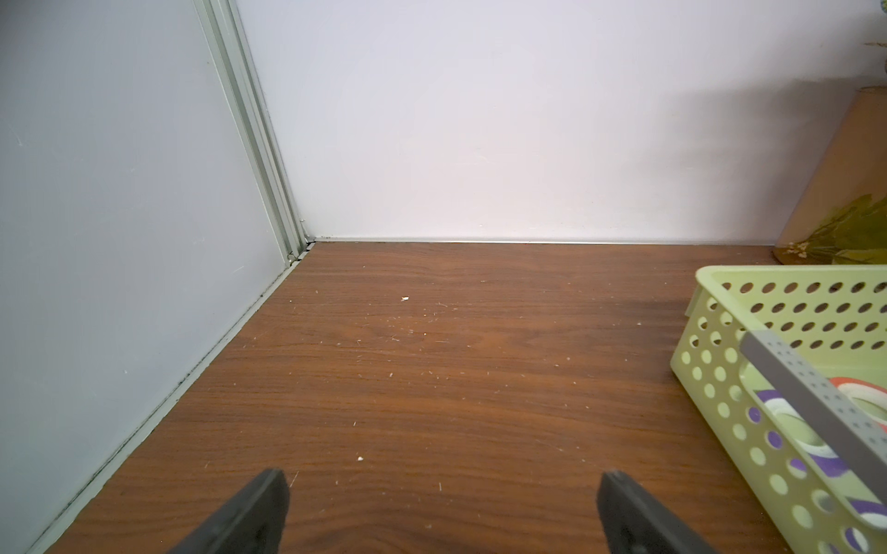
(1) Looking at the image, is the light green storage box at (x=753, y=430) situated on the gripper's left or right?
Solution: right
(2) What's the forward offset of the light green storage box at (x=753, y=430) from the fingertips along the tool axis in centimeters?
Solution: 6.1 centimetres
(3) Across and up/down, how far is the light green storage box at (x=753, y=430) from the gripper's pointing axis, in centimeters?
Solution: right 17.4 centimetres; down 5.4 centimetres
